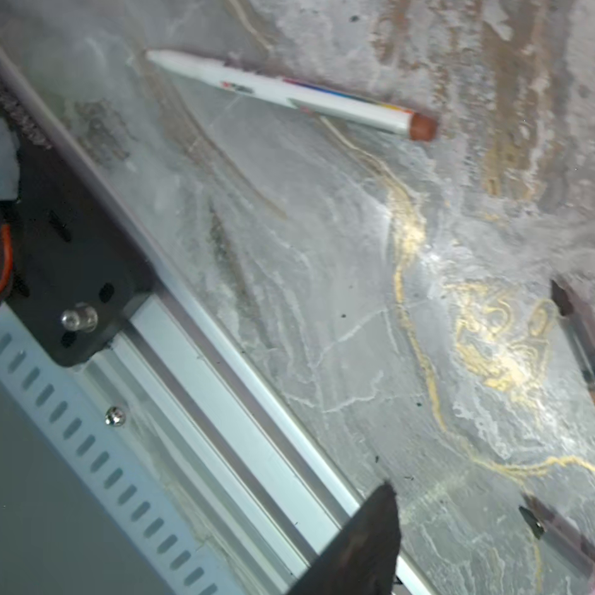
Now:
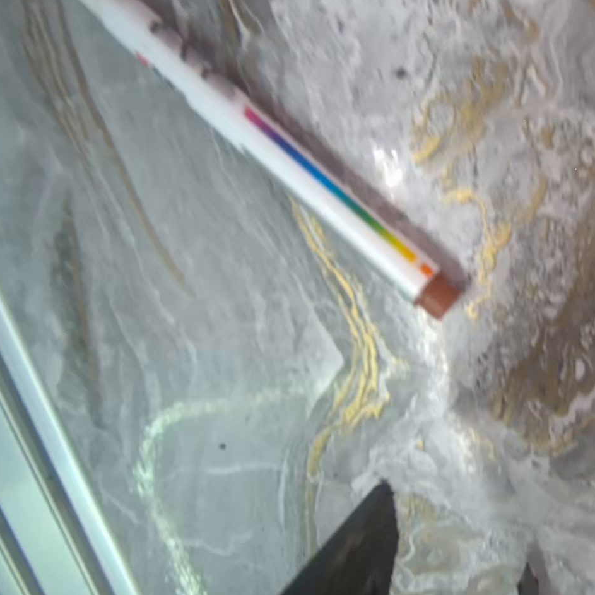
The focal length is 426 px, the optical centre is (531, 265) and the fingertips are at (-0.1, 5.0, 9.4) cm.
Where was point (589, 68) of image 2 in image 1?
out of view
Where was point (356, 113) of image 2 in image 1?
[340, 56]
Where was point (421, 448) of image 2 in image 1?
[458, 244]
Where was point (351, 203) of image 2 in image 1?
[355, 98]
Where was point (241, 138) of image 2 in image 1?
[286, 94]
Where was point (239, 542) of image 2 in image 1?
[377, 383]
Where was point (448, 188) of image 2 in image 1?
[403, 67]
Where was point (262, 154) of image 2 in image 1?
[299, 95]
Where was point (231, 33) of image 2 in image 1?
[263, 53]
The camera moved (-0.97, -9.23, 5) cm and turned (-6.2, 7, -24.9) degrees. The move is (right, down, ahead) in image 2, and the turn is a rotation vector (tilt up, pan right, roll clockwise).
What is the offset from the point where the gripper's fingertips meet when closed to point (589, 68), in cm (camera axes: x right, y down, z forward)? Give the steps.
Same point in image 1: out of view, so can't triangulate
Estimated depth ≈ 9.5 cm
Right of the camera ≈ 1.3 cm
Down from the camera ≈ -4.1 cm
Offset = (right, down, depth) - fingertips = (1.3, -4.1, 9.5) - (-0.1, 5.0, 9.4) = (1.4, -9.1, 0.1) cm
Between the fingers? no
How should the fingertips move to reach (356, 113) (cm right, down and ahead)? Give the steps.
Same point in image 1: (340, 56)
Lens distortion: small
Corrected for the turn = (340, 56) rotated by (6.2, -7, 24.9) degrees = (392, -100)
Parallax in y = -100 - 113 = -213 px
Pixels from centre = -100 - 265 = -365 px
Depth = (focal length × move down - pixels from centre × move ahead) / parallax = (426 × (-9.23) - (-365) × 5) / (-213) = (-3931.98 - (-1825)) / (-213) = -2106.98 / (-213) = 9.9 cm
Right of the camera ≈ -4.1 cm
Down from the camera ≈ -3.3 cm
Offset = (right, down, depth) - fingertips = (-4.1, -3.3, 9.9) - (-0.1, 5.0, 9.4) = (-4.0, -8.3, 0.5) cm
Between the fingers? no
